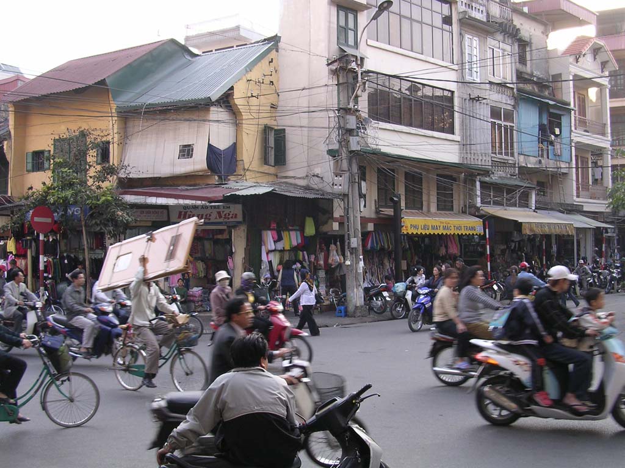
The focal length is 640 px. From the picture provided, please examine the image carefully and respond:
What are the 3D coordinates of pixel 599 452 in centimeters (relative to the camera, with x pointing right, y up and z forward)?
(253, -193, 564)

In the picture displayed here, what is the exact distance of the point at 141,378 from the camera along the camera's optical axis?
8945mm

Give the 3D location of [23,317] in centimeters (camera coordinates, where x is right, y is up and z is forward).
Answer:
(-561, -163, 1238)

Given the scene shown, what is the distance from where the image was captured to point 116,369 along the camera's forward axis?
9023 millimetres

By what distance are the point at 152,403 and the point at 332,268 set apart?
17.6 metres

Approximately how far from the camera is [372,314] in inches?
776

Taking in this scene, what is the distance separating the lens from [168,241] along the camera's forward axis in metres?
11.1

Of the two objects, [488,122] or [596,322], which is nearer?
[596,322]

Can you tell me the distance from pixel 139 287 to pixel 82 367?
278 cm

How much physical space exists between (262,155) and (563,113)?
62.0ft

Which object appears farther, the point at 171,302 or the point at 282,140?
the point at 282,140

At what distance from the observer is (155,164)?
67.9 feet

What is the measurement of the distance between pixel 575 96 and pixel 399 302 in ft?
74.1

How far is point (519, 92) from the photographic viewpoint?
97.9 ft

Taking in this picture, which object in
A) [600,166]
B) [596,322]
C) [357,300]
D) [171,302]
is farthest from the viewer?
[600,166]

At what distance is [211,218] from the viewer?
65.7 ft

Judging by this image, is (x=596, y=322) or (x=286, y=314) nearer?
(x=596, y=322)

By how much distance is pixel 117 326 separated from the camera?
10469 millimetres

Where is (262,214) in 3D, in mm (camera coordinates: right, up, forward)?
(-1566, 605, 20094)

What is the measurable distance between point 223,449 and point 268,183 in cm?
1755

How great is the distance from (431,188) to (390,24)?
21.8ft

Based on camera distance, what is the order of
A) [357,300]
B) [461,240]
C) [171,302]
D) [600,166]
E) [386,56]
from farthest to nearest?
1. [600,166]
2. [461,240]
3. [386,56]
4. [357,300]
5. [171,302]

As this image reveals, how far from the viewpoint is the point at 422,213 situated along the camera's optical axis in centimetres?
2472
